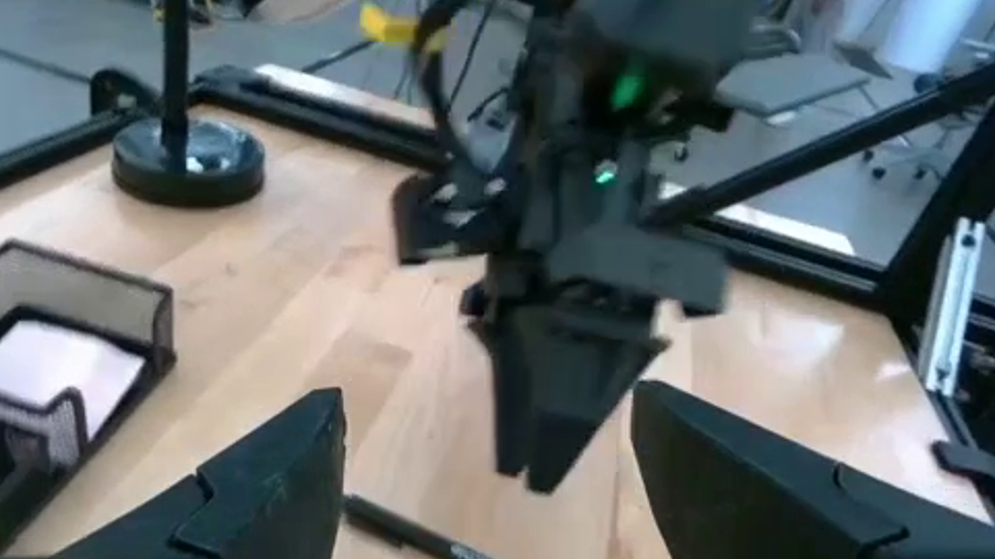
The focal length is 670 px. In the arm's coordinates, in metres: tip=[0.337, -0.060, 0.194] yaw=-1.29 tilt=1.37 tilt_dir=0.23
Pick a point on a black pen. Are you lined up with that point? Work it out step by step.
Black pen: at (369, 518)
Spot straight below the gripper: below the image
Error right in the image: about 0.008 m
Error up in the image: about 0.135 m
Image right, in the arm's axes = (cos(yaw), sin(yaw)) = (cos(-1.29), sin(-1.29)) = (0.277, -0.961)
Image up, in the arm's axes = (-sin(yaw), cos(yaw)) = (0.961, 0.277)
Move = error right * image right + error up * image up = 0.008 * (0.277, -0.961) + 0.135 * (0.961, 0.277) = (0.132, 0.030) m
Goal = tip + move = (0.337, -0.060) + (0.132, 0.030) = (0.469, -0.030) m
Length of the move = sqrt(0.132^2 + 0.030^2) = 0.135 m
Lined up (within 0.02 m)? 0.135 >= 0.02, so no
